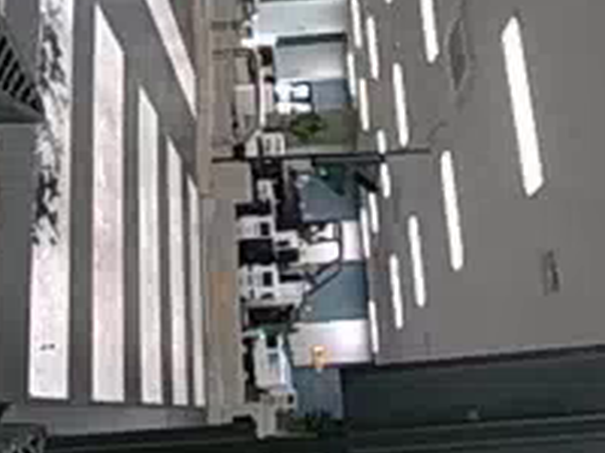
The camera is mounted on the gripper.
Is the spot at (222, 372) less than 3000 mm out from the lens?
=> No
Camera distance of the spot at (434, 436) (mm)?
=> 1573
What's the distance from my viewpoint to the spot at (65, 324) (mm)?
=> 2790
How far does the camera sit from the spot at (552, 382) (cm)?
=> 165.0
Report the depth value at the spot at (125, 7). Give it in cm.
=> 430.3
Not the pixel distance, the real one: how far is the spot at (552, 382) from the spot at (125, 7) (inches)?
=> 144.6
